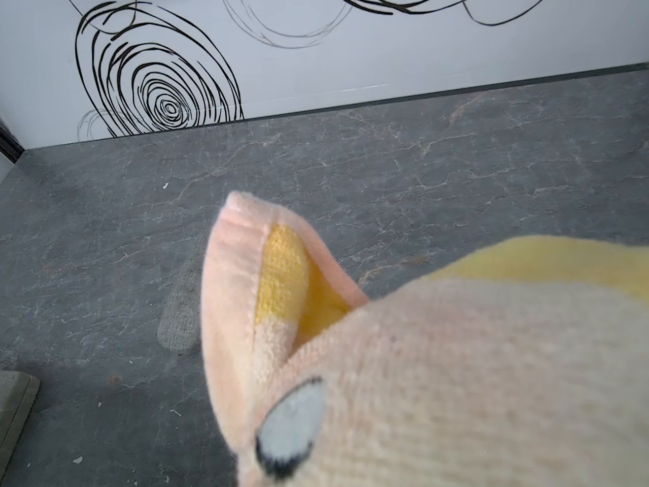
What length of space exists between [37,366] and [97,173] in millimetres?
348

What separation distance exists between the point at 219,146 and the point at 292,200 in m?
0.195

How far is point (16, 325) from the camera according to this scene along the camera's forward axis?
0.440 m

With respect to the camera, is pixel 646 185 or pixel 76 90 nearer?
pixel 646 185

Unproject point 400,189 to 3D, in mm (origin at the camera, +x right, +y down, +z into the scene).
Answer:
(95, -64, 461)

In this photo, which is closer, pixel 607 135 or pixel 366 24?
pixel 607 135

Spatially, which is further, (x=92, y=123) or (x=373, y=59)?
(x=92, y=123)

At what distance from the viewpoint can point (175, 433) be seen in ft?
1.078

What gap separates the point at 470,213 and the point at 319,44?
32.8 cm

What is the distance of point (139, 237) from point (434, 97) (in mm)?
492

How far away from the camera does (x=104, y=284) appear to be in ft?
1.493

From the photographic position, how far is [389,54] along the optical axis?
1.785 feet

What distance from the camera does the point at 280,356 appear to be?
3.38 inches

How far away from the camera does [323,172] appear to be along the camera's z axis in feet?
1.647

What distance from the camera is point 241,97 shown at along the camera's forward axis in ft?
2.023

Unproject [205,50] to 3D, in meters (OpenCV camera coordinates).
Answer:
(-0.199, -0.296, 0.561)

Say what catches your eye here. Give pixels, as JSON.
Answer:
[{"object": "fluffy peach-and-yellow cloth", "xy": [492, 411]}]

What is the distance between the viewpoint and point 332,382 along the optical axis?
0.061m
